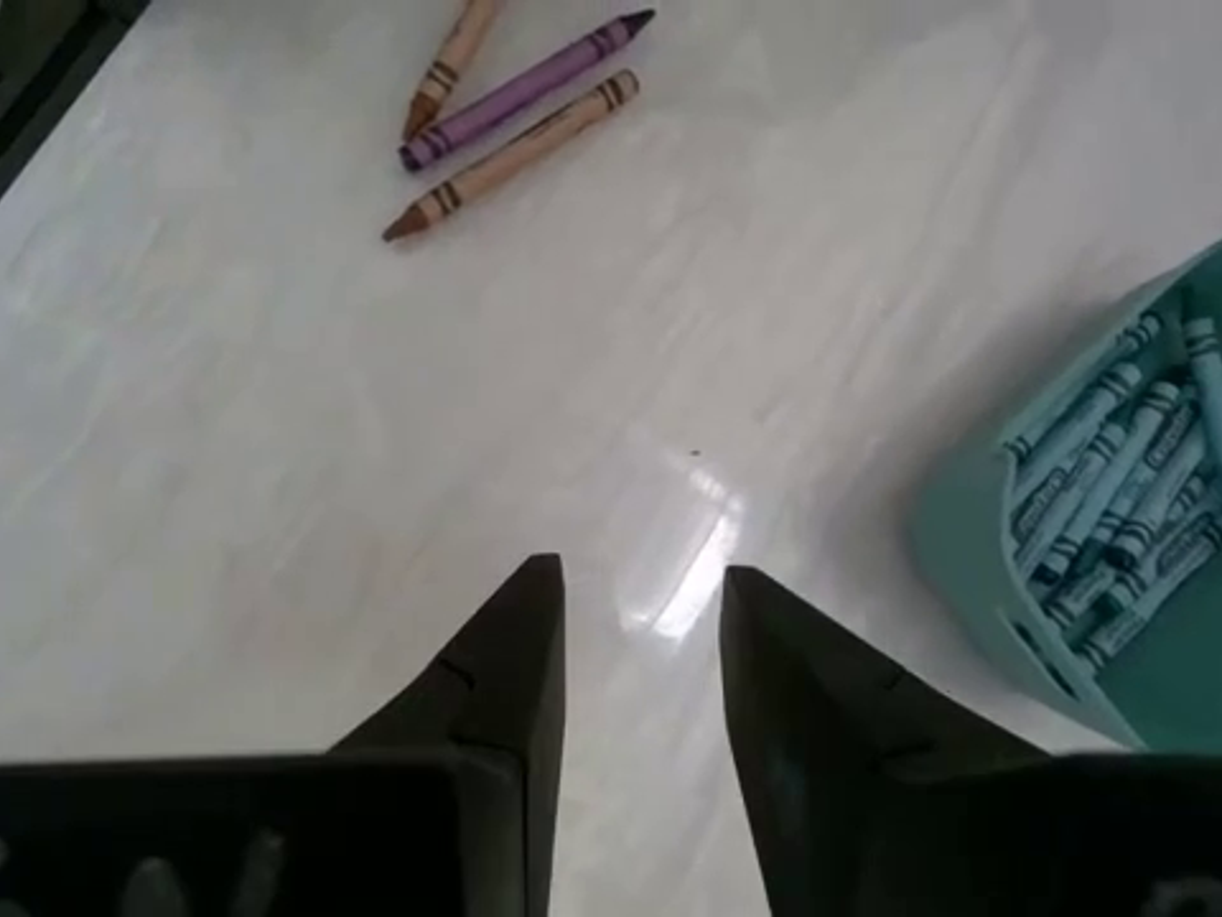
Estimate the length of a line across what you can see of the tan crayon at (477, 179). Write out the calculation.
Physical span ≈ 9.4 cm
Edge pixels: (384, 239), (638, 79)
Span in the image = √((638 - 384)² + (239 - 79)²) = 300 px
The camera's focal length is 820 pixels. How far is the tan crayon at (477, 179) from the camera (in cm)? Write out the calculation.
Distance from the camera = focal length × physical span / span in the image = 820 × 9.4 / 300 = 25.7 cm
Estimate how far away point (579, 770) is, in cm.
23.6
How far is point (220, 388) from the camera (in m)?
0.23
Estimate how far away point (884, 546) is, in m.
0.26
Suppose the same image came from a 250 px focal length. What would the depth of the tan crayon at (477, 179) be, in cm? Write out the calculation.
Distance from the camera = focal length × physical span / span in the image = 250 × 9.4 / 300 = 7.8 cm
